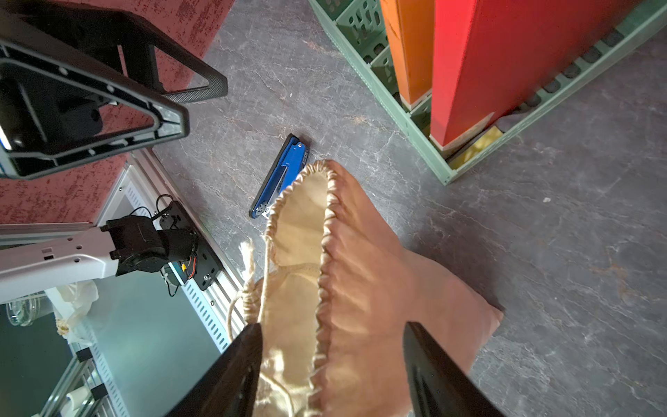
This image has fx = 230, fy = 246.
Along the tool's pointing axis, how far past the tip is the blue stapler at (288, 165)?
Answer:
approx. 12.7 inches
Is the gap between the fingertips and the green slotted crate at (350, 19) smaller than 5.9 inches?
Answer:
nope
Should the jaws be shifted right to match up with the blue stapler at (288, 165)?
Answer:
nope
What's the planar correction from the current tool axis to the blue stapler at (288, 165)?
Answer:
left by 2.9 inches, down by 1.4 inches
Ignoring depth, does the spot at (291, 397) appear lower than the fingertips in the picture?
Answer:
yep
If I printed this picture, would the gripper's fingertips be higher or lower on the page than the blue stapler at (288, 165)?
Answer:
lower
